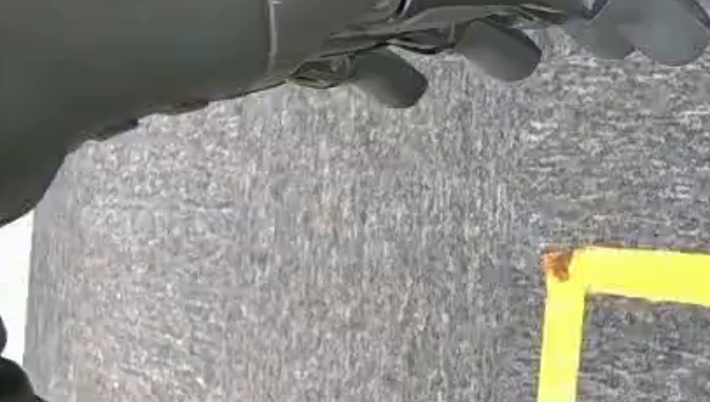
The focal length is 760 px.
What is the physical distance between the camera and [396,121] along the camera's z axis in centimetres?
84.3

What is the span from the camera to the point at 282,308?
3.141 ft

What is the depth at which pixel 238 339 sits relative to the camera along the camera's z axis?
3.341ft

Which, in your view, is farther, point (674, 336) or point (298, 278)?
point (298, 278)

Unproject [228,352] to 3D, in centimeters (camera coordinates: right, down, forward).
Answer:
(-16.0, 19.9, 103.3)

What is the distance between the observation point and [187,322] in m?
1.103

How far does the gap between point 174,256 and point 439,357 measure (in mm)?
502

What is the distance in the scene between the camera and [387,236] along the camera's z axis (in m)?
0.839

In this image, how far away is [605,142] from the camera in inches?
25.78

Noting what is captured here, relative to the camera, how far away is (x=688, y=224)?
0.591 metres

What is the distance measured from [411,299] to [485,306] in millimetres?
98

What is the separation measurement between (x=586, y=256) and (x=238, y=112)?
555mm

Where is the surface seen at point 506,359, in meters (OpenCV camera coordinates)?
(0.146, 0.152, 0.714)

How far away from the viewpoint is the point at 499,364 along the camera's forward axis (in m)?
0.718

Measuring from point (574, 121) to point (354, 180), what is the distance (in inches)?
11.37

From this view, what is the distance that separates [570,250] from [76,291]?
3.035 ft

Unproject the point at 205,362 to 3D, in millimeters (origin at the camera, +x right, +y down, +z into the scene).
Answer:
(-194, 219, 1065)

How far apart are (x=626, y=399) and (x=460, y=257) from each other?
8.75 inches

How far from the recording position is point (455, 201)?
0.774 m
